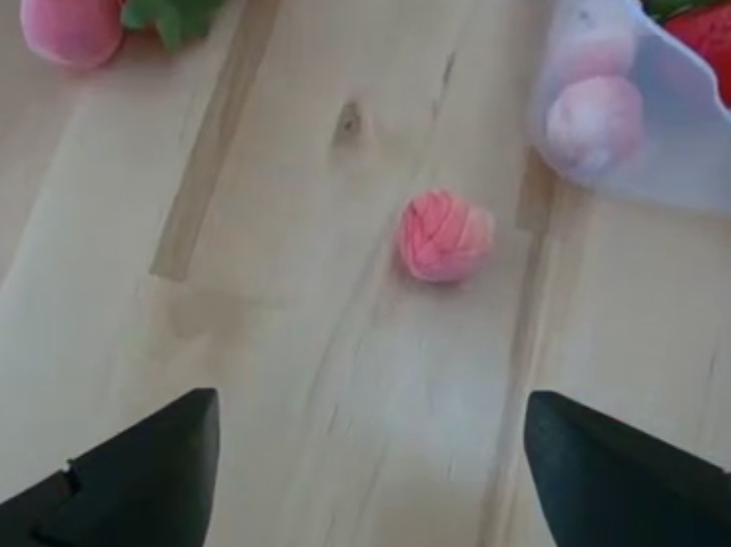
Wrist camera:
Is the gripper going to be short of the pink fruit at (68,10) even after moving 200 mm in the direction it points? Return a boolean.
false
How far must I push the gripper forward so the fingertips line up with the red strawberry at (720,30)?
That'd be 0.109 m.
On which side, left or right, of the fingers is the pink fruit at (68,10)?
Looks like left.
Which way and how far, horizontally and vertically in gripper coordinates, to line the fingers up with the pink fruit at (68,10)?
The gripper should go 0.088 m to the left and 0.073 m up.
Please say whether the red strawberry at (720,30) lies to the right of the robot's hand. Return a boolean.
true
